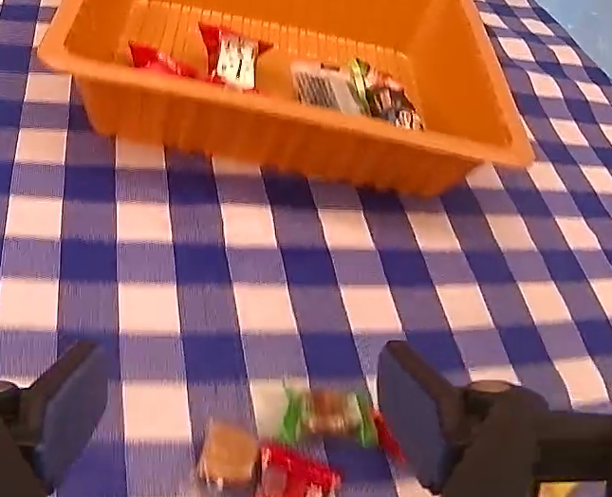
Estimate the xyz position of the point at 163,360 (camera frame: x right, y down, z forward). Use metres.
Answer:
(-0.062, 0.050, 0.305)

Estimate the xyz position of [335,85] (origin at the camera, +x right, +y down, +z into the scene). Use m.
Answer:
(0.019, -0.103, 0.443)

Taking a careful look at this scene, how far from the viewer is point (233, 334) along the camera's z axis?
0.326m

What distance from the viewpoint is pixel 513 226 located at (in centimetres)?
43.5

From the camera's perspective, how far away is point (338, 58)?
506mm

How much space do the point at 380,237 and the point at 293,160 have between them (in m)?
0.066

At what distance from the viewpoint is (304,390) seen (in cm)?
30.0

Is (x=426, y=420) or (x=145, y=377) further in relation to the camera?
(x=145, y=377)

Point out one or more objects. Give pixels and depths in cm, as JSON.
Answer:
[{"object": "brown cookie", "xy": [227, 452], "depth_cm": 27.1}, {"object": "green candy", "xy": [328, 413], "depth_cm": 29.4}, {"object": "orange tray", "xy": [293, 142], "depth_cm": 38.5}]

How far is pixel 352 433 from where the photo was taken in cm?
29.4

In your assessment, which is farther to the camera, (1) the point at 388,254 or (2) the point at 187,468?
(1) the point at 388,254

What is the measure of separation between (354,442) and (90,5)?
281mm

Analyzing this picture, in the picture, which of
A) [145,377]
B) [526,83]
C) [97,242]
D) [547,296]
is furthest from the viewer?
[526,83]

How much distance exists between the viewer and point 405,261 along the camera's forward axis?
390 mm

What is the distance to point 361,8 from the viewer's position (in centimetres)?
50.9

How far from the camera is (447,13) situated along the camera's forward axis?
0.498 meters

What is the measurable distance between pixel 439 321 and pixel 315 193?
103mm

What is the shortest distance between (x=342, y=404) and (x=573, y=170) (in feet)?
0.981
